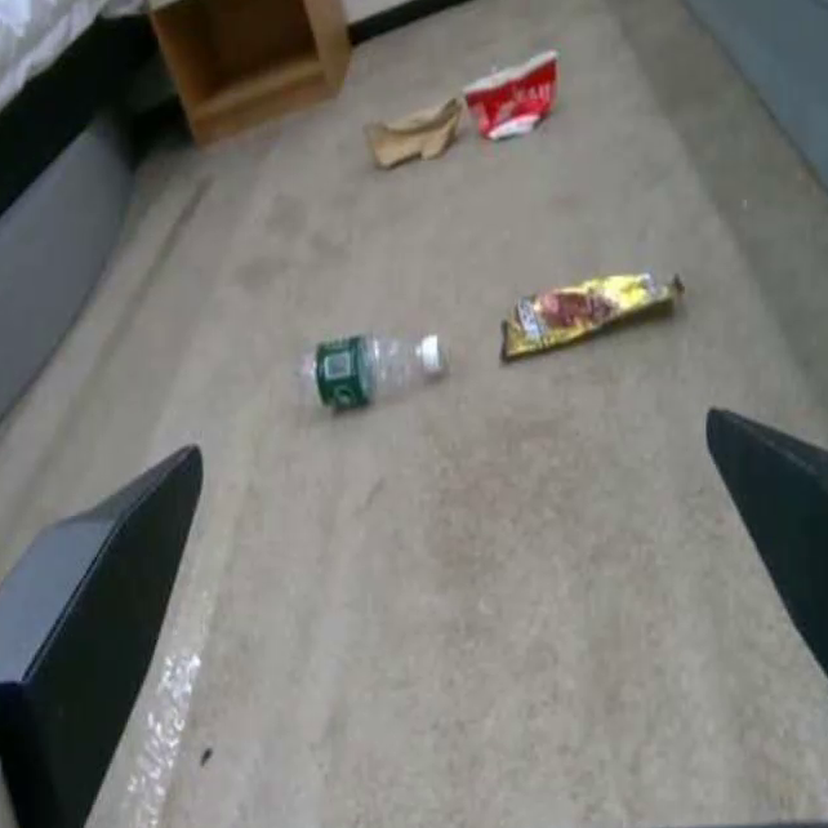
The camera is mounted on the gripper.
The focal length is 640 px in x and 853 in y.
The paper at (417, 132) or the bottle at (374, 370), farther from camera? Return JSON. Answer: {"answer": "paper"}
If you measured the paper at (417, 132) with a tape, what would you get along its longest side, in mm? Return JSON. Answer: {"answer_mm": 171}
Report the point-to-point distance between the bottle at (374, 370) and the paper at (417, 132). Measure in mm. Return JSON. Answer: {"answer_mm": 552}
